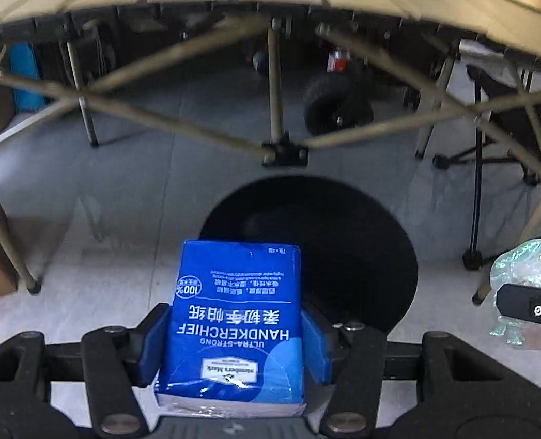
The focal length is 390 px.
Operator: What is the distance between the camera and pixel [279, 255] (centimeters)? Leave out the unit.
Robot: 16.4
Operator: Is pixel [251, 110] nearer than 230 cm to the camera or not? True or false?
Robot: true
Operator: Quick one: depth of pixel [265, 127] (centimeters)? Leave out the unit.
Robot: 98.0
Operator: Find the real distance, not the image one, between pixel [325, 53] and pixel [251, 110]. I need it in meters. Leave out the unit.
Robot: 0.404
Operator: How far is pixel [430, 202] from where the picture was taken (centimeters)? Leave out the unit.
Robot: 84.0
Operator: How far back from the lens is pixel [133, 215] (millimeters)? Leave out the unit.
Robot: 743
